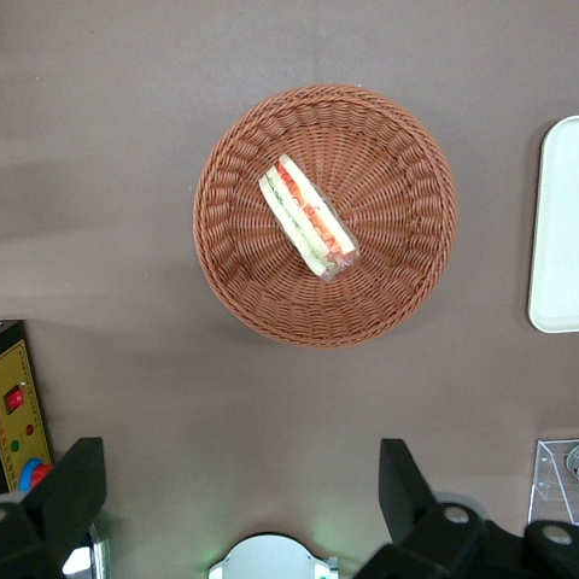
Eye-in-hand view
To center the gripper on the basket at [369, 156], go left or right? Easy: right.
in gripper frame, up/down to the basket? Give it in cm. Approximately 14.8 centimetres up.
How far ahead along the tool axis is the basket from the TCP? Give it in cm. 40.3 centimetres in the pointing direction.
